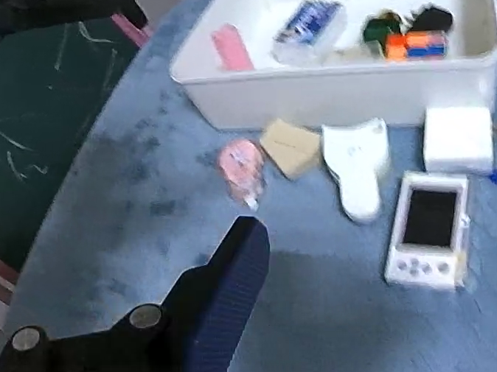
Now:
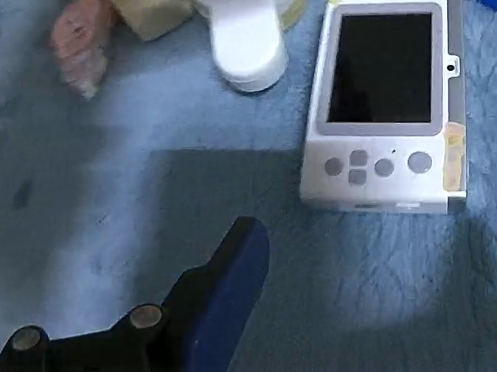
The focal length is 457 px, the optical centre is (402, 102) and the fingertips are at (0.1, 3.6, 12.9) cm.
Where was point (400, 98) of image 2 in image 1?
[437, 234]
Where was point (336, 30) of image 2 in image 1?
[408, 196]
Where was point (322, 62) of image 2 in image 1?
[400, 211]
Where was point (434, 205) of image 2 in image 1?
[449, 288]
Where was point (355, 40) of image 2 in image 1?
[417, 202]
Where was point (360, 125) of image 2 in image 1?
[416, 246]
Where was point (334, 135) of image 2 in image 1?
[403, 250]
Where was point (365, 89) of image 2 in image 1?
[420, 228]
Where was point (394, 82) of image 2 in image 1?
[434, 226]
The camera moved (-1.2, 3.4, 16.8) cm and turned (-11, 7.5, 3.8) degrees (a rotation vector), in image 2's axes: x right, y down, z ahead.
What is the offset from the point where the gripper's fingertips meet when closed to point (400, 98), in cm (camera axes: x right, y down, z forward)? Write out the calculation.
Match in image 1: (437, 234)
Lens distortion: too large to triangulate
Depth ≈ 15.8 cm
Right of the camera = (x - centre x) * depth / focal length = (400 - 402) * 15.8 / 457 = -0.1 cm
Down from the camera = (y - centre y) * depth / focal length = (98 - 102) * 15.8 / 457 = -0.1 cm
Offset = (right, down, depth) - fingertips = (-0.1, -0.1, 15.8) - (0.1, 3.6, 12.9) = (-0.2, -3.7, 2.9) cm
Between the fingers? no
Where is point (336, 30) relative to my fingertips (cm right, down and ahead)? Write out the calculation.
Match in image 1: (408, 196)
Lens distortion: small
Without the rotation = (408, 196) rotated by (11, -7.5, -3.8) degrees = (352, 109)
Disparity in y = 109 - 30 = 79 px
Pixels from centre = 109 - 102 = 7 px
Depth = (focal length * move down - pixels from centre * move ahead) / disparity = (457 * 3.4 - 7 * 16.8) / 79 = (1553.8 - 117.6) / 79 = 1436.2 / 79 = 18.2 cm
Right of the camera = (x - centre x) * depth / focal length = (336 - 402) * 18.2 / 457 = -2.6 cm
Down from the camera = (y - centre y) * depth / focal length = (30 - 102) * 18.2 / 457 = -2.9 cm
Offset = (right, down, depth) - fingertips = (-2.6, -2.9, 18.2) - (0.1, 3.6, 12.9) = (-2.7, -6.5, 5.3) cm
Between the fingers? no
